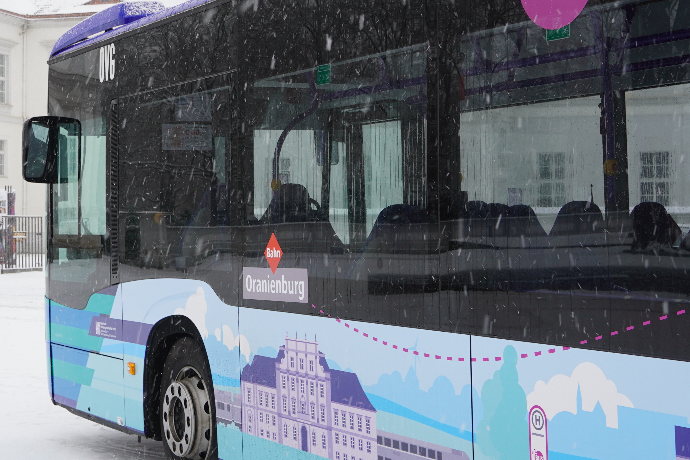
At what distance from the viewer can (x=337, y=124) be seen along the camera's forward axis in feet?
15.7

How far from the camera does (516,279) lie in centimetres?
383

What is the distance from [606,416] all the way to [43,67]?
1751 inches

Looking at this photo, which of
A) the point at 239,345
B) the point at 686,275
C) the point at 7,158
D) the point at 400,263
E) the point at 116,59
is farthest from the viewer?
the point at 7,158

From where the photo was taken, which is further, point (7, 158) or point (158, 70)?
point (7, 158)

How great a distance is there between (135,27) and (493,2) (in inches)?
141

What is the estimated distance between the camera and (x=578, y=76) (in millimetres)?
3536

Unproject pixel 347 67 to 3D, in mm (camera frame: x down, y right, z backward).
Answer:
(-779, 10, -4750)

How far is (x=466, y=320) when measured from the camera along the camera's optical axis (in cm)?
407

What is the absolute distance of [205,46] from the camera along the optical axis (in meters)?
6.02

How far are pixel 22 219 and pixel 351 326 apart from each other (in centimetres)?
2812

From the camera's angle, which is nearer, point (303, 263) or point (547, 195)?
point (547, 195)

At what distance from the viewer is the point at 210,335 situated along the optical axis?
19.5ft

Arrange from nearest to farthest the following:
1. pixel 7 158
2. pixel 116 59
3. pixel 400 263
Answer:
pixel 400 263, pixel 116 59, pixel 7 158

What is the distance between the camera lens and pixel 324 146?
4888 mm

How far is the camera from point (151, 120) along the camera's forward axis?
6.60m

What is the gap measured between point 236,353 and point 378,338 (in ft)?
4.46

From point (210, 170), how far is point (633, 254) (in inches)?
126

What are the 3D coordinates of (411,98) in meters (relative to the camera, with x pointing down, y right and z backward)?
(-0.57, 0.29, -4.32)

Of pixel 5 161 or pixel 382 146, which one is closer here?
pixel 382 146

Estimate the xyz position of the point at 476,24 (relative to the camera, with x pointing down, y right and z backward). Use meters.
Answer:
(-0.82, 0.53, -3.98)

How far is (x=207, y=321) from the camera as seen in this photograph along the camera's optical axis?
5965mm

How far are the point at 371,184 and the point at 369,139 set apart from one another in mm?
203
